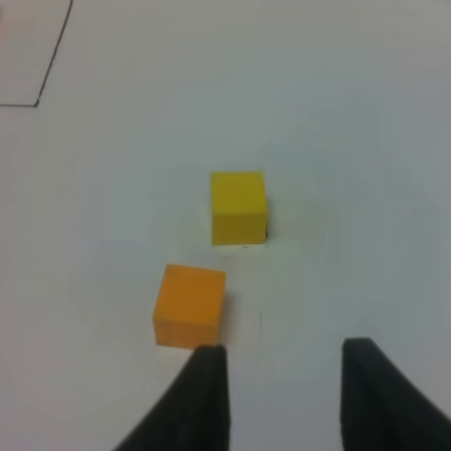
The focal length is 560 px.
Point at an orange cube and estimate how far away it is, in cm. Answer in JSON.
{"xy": [189, 305], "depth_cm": 35.4}
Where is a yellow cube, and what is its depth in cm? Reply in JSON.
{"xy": [238, 207], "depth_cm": 40.2}
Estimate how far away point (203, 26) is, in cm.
61.5
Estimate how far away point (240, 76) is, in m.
0.56
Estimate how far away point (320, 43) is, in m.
0.61
